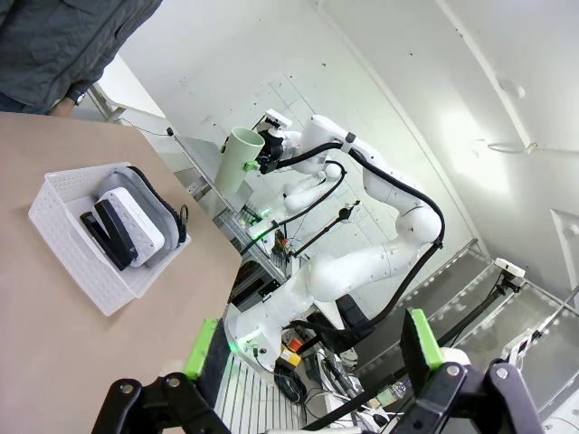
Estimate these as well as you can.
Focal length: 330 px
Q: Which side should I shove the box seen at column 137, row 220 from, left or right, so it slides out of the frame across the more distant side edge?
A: left
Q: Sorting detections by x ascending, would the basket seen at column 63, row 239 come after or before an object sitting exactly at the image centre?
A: before
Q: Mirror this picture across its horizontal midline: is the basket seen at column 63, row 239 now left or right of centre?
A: left
